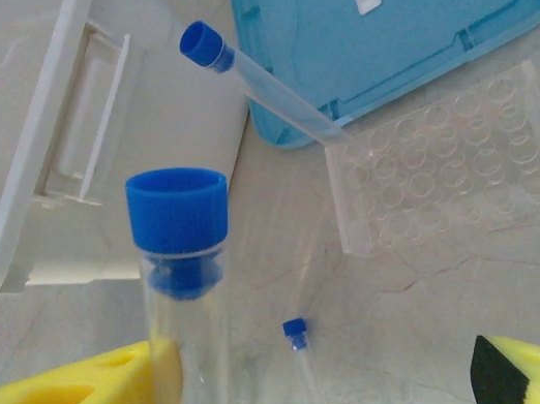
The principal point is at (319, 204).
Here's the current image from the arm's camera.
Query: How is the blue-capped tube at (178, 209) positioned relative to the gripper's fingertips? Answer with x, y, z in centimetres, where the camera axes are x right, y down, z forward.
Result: (-2.2, -3.4, -3.5)
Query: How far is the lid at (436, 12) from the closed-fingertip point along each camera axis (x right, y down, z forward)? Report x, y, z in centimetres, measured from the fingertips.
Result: (8.1, -17.2, 19.4)
